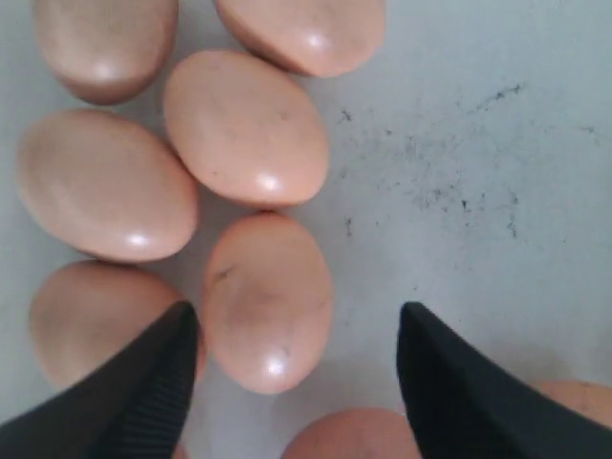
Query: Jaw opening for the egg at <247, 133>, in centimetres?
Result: roughly 5.5 centimetres
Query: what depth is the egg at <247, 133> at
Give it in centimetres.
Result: roughly 13.5 centimetres
